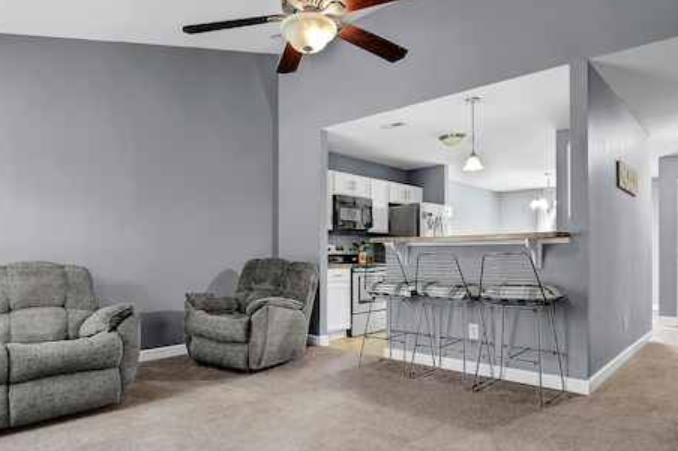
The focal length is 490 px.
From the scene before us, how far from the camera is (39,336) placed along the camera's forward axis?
10.6ft

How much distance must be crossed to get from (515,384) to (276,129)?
11.8 ft

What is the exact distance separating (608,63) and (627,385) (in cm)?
236

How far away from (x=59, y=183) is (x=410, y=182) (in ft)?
17.5

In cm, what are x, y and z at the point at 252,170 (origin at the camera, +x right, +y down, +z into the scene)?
(-95, -59, 530)

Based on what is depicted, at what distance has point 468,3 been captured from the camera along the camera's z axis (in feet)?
13.3

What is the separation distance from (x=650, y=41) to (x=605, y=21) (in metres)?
0.32

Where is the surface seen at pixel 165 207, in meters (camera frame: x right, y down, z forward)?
(-1.68, -0.17, 4.63)

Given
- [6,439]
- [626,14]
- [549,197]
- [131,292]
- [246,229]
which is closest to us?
[6,439]

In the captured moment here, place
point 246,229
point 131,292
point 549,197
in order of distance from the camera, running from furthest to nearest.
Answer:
point 549,197
point 246,229
point 131,292

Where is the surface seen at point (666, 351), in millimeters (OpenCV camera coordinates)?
(3326, 1294, 5041)

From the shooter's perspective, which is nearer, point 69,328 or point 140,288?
point 69,328

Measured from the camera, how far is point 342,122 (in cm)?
499

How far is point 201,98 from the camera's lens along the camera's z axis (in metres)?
4.96

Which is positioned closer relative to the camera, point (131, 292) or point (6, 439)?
point (6, 439)

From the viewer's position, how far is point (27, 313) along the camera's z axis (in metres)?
3.26

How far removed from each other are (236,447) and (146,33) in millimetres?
3640

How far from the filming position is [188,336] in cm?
419

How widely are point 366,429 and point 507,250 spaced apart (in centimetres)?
198

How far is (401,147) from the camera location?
20.5 ft

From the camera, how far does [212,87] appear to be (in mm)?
5035

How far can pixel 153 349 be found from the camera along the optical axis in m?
4.43

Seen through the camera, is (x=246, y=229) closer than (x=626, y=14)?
No
